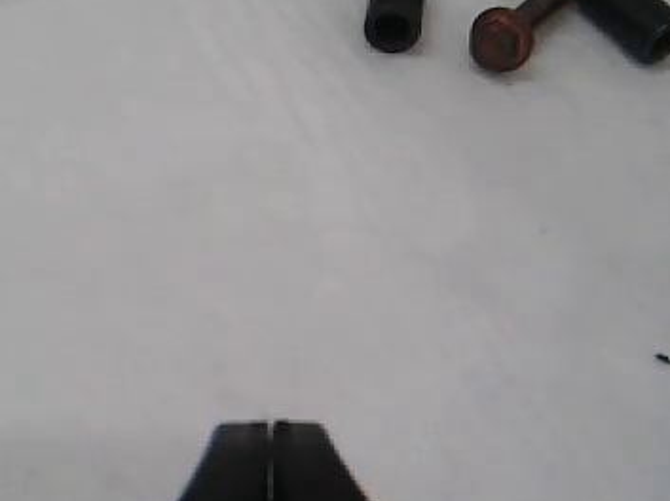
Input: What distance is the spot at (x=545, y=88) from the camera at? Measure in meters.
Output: 0.296 m
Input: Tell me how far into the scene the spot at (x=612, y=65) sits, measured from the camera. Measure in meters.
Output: 0.307 m
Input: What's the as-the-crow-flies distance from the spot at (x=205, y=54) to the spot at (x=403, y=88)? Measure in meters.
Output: 0.061 m
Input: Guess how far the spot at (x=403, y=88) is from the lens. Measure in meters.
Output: 0.287 m
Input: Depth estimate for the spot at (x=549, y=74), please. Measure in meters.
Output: 0.300 m
